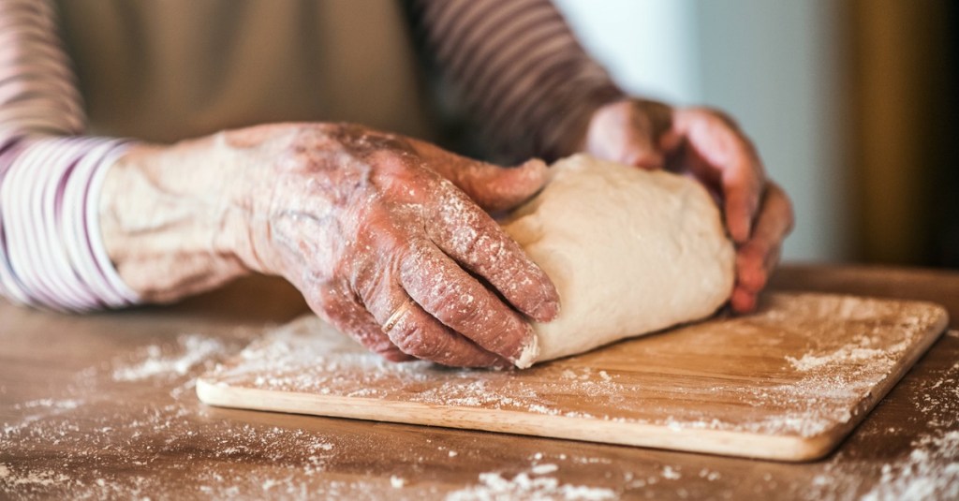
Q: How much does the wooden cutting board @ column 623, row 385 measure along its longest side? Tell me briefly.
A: Along its longest axis, the wooden cutting board @ column 623, row 385 measures 33.5cm.
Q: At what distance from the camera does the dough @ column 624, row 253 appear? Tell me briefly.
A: The camera is separated from the dough @ column 624, row 253 by 67.4cm.
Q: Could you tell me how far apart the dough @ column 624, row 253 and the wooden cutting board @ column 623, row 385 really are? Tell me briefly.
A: From the dough @ column 624, row 253 to the wooden cutting board @ column 623, row 385 it is 8.1cm.
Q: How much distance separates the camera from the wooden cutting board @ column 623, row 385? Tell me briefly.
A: Looking through the camera, the wooden cutting board @ column 623, row 385 is about 61.9cm away.
